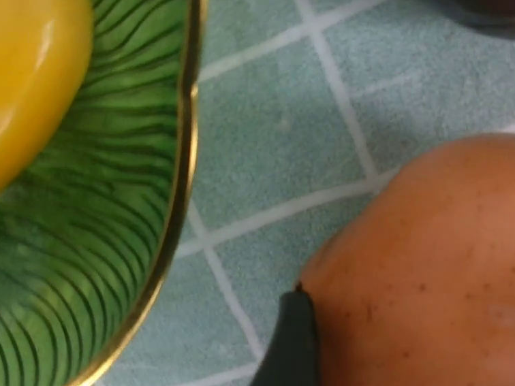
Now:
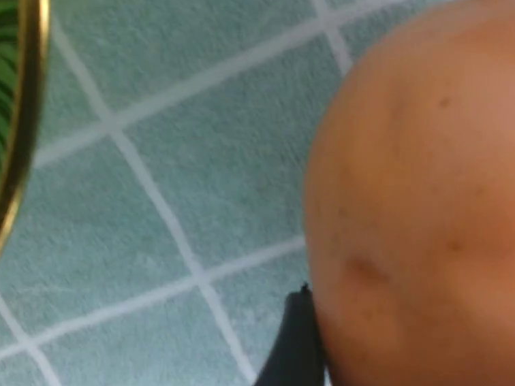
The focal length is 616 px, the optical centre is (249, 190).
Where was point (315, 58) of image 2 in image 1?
[364, 206]
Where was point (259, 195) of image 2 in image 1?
hidden
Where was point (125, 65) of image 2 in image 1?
[221, 199]
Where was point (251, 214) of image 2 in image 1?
hidden
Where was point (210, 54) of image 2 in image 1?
[286, 195]
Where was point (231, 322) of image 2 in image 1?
out of view
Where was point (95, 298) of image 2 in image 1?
[173, 377]
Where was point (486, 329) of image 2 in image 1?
out of view
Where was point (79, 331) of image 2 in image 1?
out of view
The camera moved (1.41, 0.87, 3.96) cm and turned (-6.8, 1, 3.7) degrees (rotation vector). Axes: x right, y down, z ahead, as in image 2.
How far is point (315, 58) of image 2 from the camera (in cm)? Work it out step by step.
In image 1: (364, 206)
Lens distortion: small
With the camera's turn undone = (364, 206) rotated by (6.8, -1, -3.7) degrees = (352, 126)
Disparity in y = 126 − 58 = 68 px
Pixels from centre = 126 − 190 = -64 px
Depth = (focal length × move down − pixels from centre × move ahead) ÷ disparity = (616 × 0.87 − (-64) × 3.96) ÷ 68 = (535.92 − (-253.44)) ÷ 68 = 789.36 ÷ 68 = 11.6 cm
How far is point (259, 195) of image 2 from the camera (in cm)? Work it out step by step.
In image 1: hidden, so can't triangulate
Depth by eye ≈ 13.5 cm
